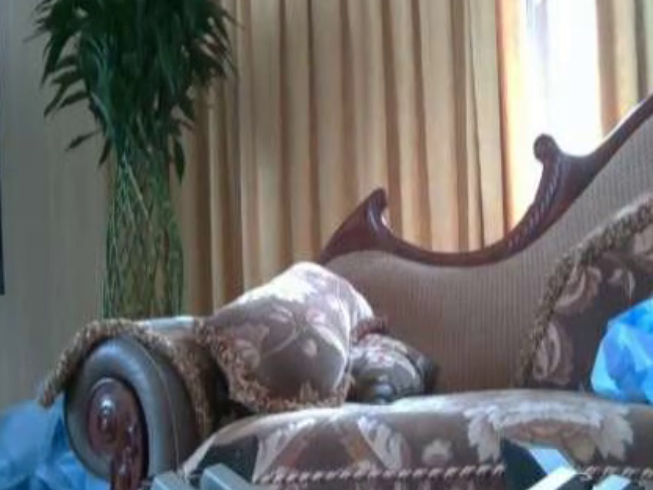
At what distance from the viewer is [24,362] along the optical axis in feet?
8.01

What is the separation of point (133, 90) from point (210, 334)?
1.24 m

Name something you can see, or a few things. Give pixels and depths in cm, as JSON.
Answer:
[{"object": "sofa", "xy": [437, 417], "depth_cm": 84.3}]

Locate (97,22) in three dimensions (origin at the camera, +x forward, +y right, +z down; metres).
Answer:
(1.980, -0.855, -0.622)

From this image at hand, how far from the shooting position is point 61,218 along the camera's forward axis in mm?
2636

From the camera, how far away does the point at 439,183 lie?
2379 mm

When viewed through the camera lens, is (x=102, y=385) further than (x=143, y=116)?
No

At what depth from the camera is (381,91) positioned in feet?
8.18

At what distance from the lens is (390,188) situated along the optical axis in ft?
8.05

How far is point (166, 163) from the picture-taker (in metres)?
2.26

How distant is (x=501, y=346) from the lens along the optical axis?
60.33 inches

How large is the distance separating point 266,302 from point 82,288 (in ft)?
6.46

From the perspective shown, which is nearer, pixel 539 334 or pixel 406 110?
pixel 539 334

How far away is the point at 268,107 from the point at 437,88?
89.0cm

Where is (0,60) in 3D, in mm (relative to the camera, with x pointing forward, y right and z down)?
(2380, -1461, -619)

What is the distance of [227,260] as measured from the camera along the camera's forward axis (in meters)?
2.83

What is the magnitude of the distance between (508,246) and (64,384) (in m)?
1.31
